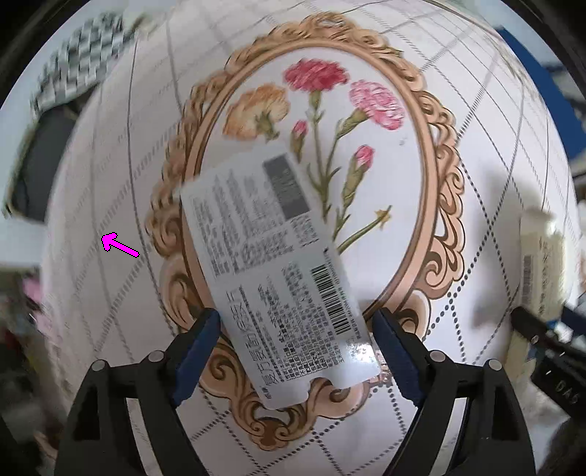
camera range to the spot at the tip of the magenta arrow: 18.7 cm.
